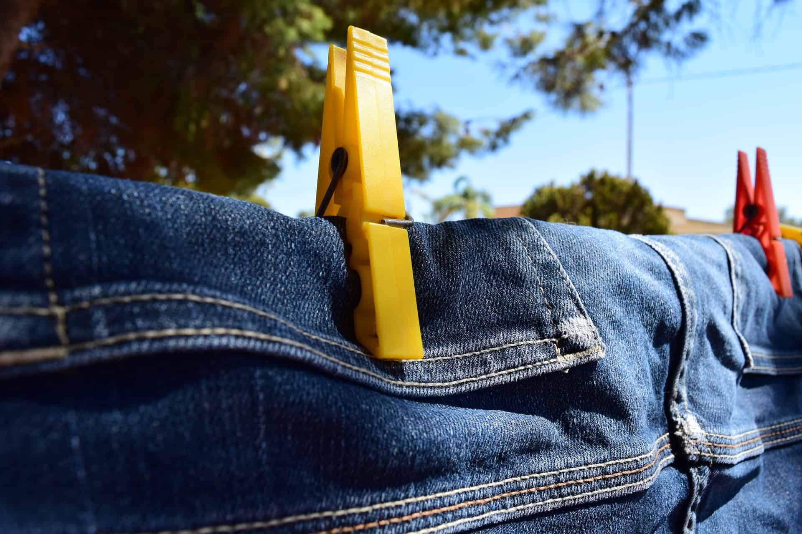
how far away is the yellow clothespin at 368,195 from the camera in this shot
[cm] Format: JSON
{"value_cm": 15.3}
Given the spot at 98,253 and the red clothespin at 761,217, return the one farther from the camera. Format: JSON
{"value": "red clothespin at 761,217"}
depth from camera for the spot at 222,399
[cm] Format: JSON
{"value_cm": 12.7}
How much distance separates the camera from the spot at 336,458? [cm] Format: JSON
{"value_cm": 13.9}
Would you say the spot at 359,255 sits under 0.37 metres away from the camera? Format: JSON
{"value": true}
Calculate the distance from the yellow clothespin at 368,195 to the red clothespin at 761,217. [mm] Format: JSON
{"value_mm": 209}
